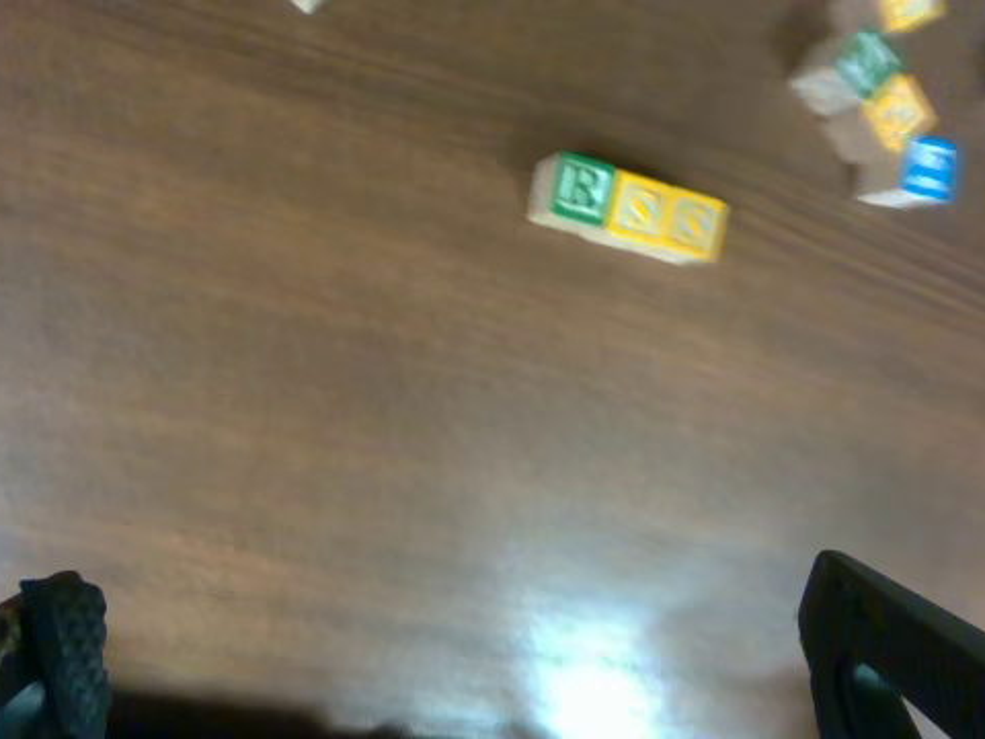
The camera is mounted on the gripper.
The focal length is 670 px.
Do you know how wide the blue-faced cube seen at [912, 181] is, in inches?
About 1.2 inches.
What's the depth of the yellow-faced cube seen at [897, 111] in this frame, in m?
About 0.351 metres.
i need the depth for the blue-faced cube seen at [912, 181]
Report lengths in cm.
About 35.8 centimetres.
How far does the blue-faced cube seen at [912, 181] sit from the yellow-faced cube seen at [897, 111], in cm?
About 3.8 centimetres.
